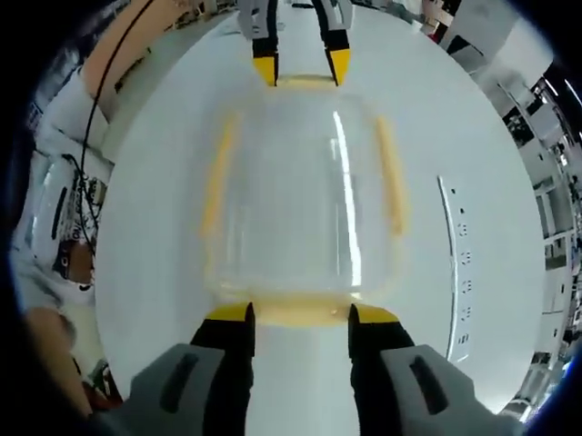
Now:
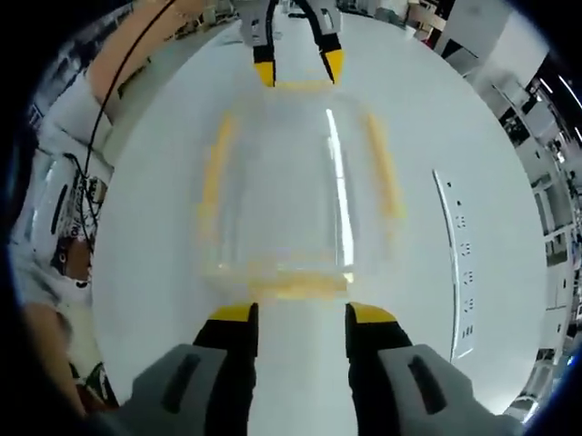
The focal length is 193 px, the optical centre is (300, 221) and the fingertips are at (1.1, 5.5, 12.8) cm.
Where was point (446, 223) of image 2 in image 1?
[448, 232]
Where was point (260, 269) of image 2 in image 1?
[264, 280]
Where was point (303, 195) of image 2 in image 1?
[307, 202]
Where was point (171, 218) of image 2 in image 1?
[173, 222]
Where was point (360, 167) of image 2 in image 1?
[366, 172]
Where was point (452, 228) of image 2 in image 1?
[454, 236]
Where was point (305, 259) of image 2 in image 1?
[308, 270]
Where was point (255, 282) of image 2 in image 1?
[258, 291]
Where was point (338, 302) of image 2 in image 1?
[341, 312]
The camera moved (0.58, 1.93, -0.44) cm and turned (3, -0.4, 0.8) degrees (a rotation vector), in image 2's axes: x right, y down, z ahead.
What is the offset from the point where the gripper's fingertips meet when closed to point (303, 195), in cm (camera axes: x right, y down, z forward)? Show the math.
In image 1: (307, 202)
Lens distortion: small
Corrected for the turn = (307, 202) rotated by (-3, 0.4, -0.8) degrees = (308, 212)
Shift in y = 212 - 195 = 17 px
Pixels from centre = 212 - 221 = -9 px
Depth = (focal length × move down - pixels from centre × move ahead) / shift = (193 × 1.93 - (-9) × (-0.44)) / 17 = (372.49 - 3.96) / 17 = 368.53 / 17 = 21.7 cm
Right of the camera = (x - centre x) × depth / focal length = (303 - 300) × 21.7 / 193 = 0.3 cm
Down from the camera = (y - centre y) × depth / focal length = (195 - 221) × 21.7 / 193 = -2.9 cm
From the fingertips = (right, down, depth) - fingertips = (0.3, -2.9, 21.7) - (1.1, 5.5, 12.8) = (-0.8, -8.4, 8.9) cm
Would closing now pinch that exact spot? no
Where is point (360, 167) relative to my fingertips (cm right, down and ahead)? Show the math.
In image 1: (366, 172)
Lens distortion: small
Corrected for the turn = (366, 172) rotated by (-3, 0.4, -0.8) degrees = (366, 182)
Shift in y = 182 - 167 = 15 px
Pixels from centre = 182 - 221 = -39 px
Depth = (focal length × move down - pixels from centre × move ahead) / shift = (193 × 1.93 - (-39) × (-0.44)) / 15 = (372.49 - 17.16) / 15 = 355.33 / 15 = 23.7 cm
Right of the camera ≈ 7.9 cm
Down from the camera ≈ -7.0 cm
From the fingertips = (right, down, depth) - fingertips = (7.9, -7.0, 23.7) - (1.1, 5.5, 12.8) = (6.8, -12.5, 10.9) cm
Would closing now pinch that exact spot? no
